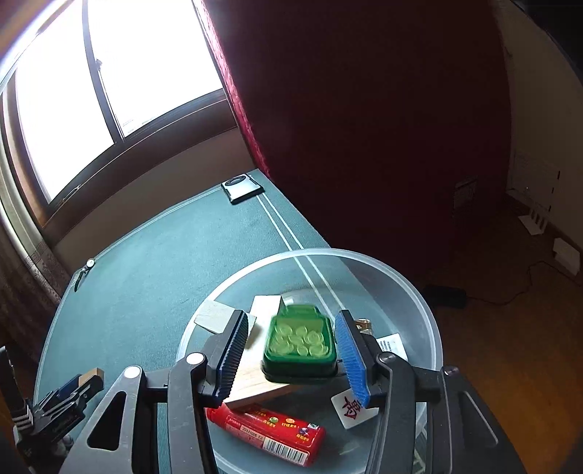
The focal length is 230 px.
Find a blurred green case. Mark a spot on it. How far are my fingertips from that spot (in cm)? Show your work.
Where the fingertips would meet: pixel (294, 318), depth ≈ 12.9 cm
Blurred green case: pixel (299, 343), depth ≈ 10.3 cm
Ahead = object depth - fingertip depth = 10.3 - 12.9 = -2.6 cm
Right of the fingertips ≈ 0.2 cm
Down from the fingertips ≈ 0.5 cm
Distance = √(ahead² + right² + down²) = √((-2.6)² + 0.2² + 0.5²) = 2.7 cm
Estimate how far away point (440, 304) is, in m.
0.852
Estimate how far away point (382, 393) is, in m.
0.063
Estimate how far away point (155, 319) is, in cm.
26.5
